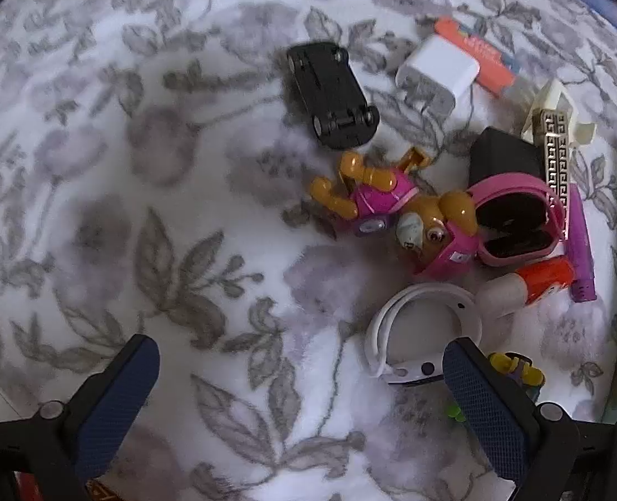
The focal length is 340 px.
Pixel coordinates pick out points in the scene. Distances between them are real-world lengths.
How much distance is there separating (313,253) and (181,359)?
8.7 centimetres

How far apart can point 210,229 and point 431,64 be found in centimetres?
16.2

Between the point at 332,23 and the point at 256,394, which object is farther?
the point at 332,23

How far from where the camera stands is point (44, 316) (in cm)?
16.0

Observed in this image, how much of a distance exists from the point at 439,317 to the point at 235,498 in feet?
0.47

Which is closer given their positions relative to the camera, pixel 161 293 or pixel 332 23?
pixel 161 293

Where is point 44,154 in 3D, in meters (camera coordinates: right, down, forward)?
(-0.188, -0.067, 0.184)

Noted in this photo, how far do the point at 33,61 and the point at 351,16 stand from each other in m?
0.30

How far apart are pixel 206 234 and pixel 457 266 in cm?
12.4

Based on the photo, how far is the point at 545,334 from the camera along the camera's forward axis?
0.17 m

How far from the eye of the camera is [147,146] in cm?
18.5

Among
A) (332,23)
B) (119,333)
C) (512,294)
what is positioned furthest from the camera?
(332,23)

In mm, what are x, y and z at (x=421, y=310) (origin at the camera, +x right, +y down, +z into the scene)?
(58, 31, 168)

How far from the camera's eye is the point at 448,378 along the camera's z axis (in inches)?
4.03

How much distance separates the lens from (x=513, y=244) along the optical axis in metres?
0.16

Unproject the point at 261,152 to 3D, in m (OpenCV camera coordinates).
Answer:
(-0.026, -0.055, 0.186)

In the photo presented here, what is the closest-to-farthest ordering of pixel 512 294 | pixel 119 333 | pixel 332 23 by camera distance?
pixel 512 294 < pixel 119 333 < pixel 332 23

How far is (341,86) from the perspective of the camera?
0.568 feet

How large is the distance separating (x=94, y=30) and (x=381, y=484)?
396 millimetres

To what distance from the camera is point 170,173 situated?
0.596 ft

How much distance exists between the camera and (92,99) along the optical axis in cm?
19.4

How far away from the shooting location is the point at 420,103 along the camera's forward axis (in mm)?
197

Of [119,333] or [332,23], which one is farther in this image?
[332,23]
